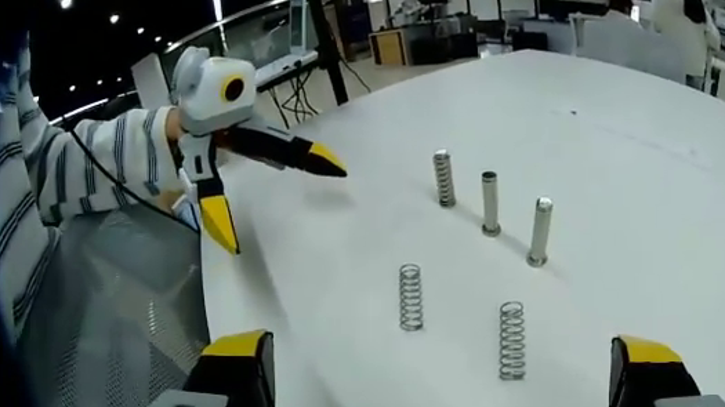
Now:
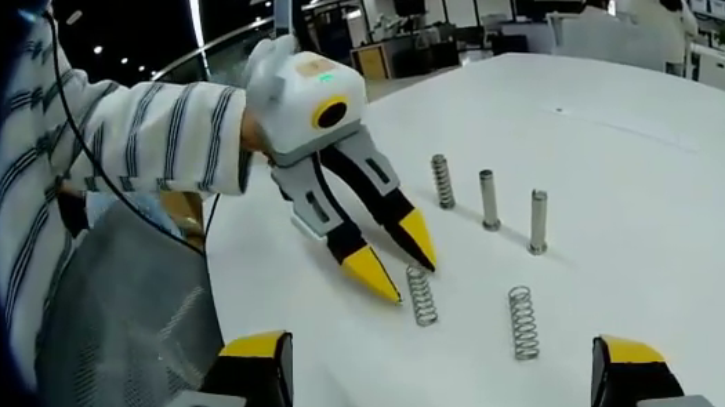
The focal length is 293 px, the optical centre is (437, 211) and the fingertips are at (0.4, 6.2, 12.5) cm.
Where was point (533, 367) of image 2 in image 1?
[518, 386]
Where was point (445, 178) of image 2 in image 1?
[447, 175]
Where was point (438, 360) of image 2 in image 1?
[421, 369]
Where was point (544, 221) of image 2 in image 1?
[547, 233]
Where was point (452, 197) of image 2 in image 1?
[452, 196]
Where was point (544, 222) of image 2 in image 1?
[546, 234]
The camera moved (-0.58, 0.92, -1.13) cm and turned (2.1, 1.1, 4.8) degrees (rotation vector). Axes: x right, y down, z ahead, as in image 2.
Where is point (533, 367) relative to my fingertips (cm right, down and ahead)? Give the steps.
Match in image 1: (518, 386)
Lens distortion: too large to triangulate
Depth: about 16.1 cm
Right of the camera: about 6.2 cm
Down from the camera: about 10.0 cm
Offset = (right, down, depth) - fingertips = (6.2, 10.0, 16.1) - (0.4, 6.2, 12.5) = (5.8, 3.8, 3.6) cm
If I closed now, would that point be between the fingertips? no
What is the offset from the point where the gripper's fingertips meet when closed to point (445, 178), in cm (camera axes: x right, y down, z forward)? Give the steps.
Match in image 1: (447, 175)
Lens distortion: small
Without the rotation = (447, 175) rotated by (-2.1, -1.1, -4.8) degrees = (439, 185)
Parallax in y = 185 - 178 = 7 px, too small to triangulate
Depth: about 28.5 cm
Right of the camera = (x - centre x) * depth / focal length = (445 - 437) * 28.5 / 293 = 0.8 cm
Down from the camera = (y - centre y) * depth / focal length = (178 - 211) * 28.5 / 293 = -3.2 cm
Offset = (right, down, depth) - fingertips = (0.8, -3.2, 28.5) - (0.4, 6.2, 12.5) = (0.4, -9.4, 16.0) cm
If I closed now, would that point be between the fingertips? no
